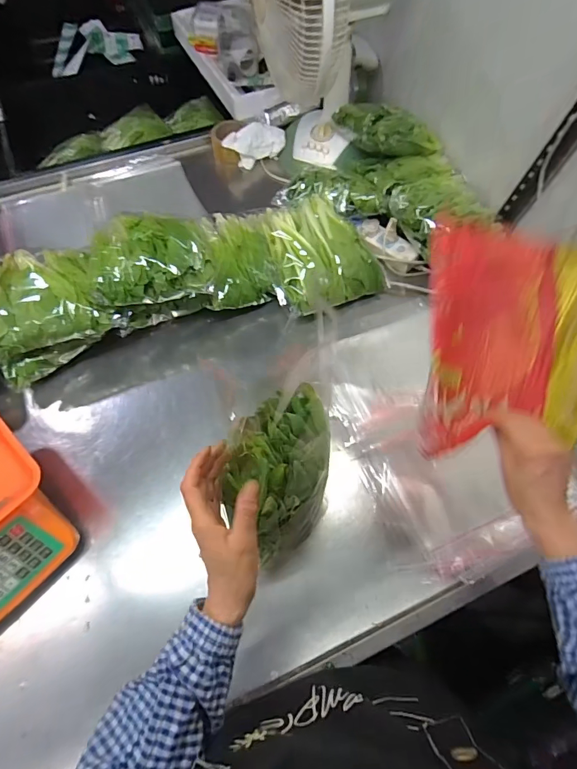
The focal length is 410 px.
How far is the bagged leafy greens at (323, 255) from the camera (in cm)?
72.5
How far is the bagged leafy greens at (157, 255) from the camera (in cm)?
65.4
